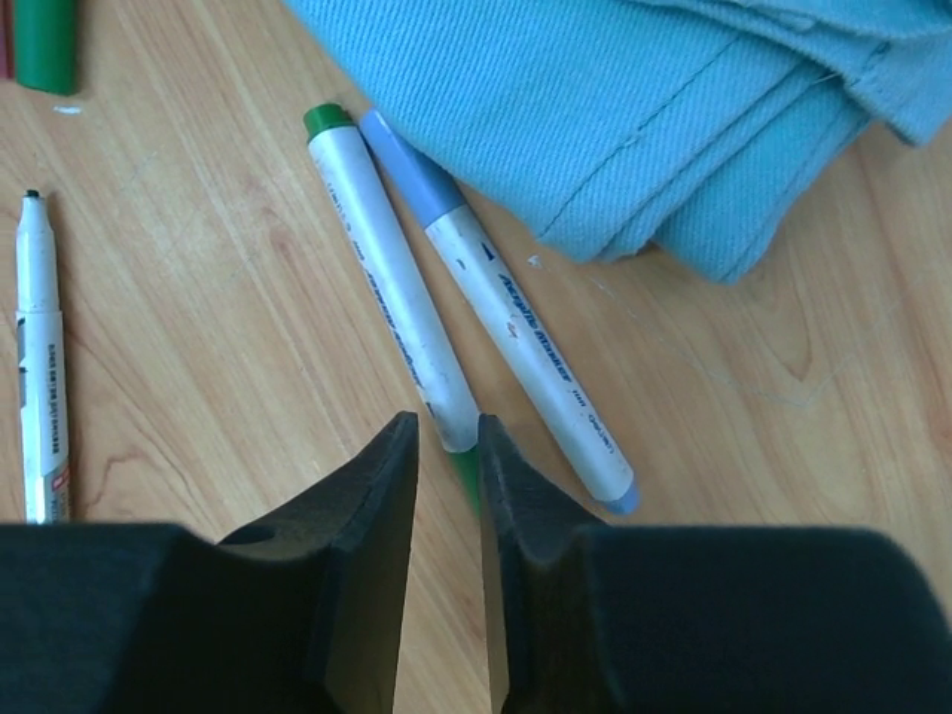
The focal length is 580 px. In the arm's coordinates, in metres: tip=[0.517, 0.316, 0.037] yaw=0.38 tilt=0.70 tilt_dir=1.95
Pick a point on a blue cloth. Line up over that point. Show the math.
Blue cloth: pixel (622, 122)
Where the gripper would land: (447, 426)
Gap right in the picture ≈ 0.037 m
Gap up in the picture ≈ 0.071 m
Picture right, in the arm's axes = (cos(yaw), sin(yaw)) = (cos(0.38), sin(0.38)) = (0.929, 0.371)
Picture up, in the arm's axes = (-sin(yaw), cos(yaw)) = (-0.371, 0.929)
Move = gap right × picture right + gap up × picture up = 0.037 × (0.929, 0.371) + 0.071 × (-0.371, 0.929) = (0.008, 0.080) m
New position = tip + move = (0.517, 0.316) + (0.008, 0.080) = (0.525, 0.396) m
Length of the move = √(0.008² + 0.080²) = 0.080 m
Lined up to begin with (within 0.02 m)? 0.080 ≥ 0.02, so no
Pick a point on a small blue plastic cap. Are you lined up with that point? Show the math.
Small blue plastic cap: pixel (432, 192)
Where the gripper would land: (447, 426)
Gap right in the picture ≈ -0.003 m
Gap up in the picture ≈ 0.059 m
Picture right, in the arm's axes = (cos(yaw), sin(yaw)) = (cos(0.38), sin(0.38)) = (0.929, 0.371)
Picture up, in the arm's axes = (-sin(yaw), cos(yaw)) = (-0.371, 0.929)
Move = gap right × picture right + gap up × picture up = -0.003 × (0.929, 0.371) + 0.059 × (-0.371, 0.929) = (-0.025, 0.054) m
New position = tip + move = (0.517, 0.316) + (-0.025, 0.054) = (0.492, 0.370) m
Length of the move = √((-0.025)² + 0.054²) = 0.060 m
Lined up (within 0.02 m)? 0.060 ≥ 0.02, so no
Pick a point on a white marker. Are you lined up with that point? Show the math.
White marker: pixel (335, 145)
Where the gripper would land: (447, 426)
Gap right in the picture ≈ -0.026 m
Gap up in the picture ≈ 0.070 m
Picture right, in the arm's axes = (cos(yaw), sin(yaw)) = (cos(0.38), sin(0.38)) = (0.929, 0.371)
Picture up, in the arm's axes = (-sin(yaw), cos(yaw)) = (-0.371, 0.929)
Move = gap right × picture right + gap up × picture up = -0.026 × (0.929, 0.371) + 0.070 × (-0.371, 0.929) = (-0.050, 0.055) m
New position = tip + move = (0.517, 0.316) + (-0.050, 0.055) = (0.467, 0.371) m
Length of the move = √((-0.050)² + 0.055²) = 0.074 m
Lined up (within 0.02 m)? 0.074 ≥ 0.02, so no
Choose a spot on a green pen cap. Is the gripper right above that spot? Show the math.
Green pen cap: pixel (54, 36)
Where the gripper would land: (447, 426)
Gap right in the picture ≈ -0.093 m
Gap up in the picture ≈ 0.095 m
Picture right, in the arm's axes = (cos(yaw), sin(yaw)) = (cos(0.38), sin(0.38)) = (0.929, 0.371)
Picture up, in the arm's axes = (-sin(yaw), cos(yaw)) = (-0.371, 0.929)
Move = gap right × picture right + gap up × picture up = -0.093 × (0.929, 0.371) + 0.095 × (-0.371, 0.929) = (-0.122, 0.054) m
New position = tip + move = (0.517, 0.316) + (-0.122, 0.054) = (0.395, 0.370) m
Length of the move = √((-0.122)² + 0.054²) = 0.133 m
Lined up (within 0.02 m)? 0.133 ≥ 0.02, so no
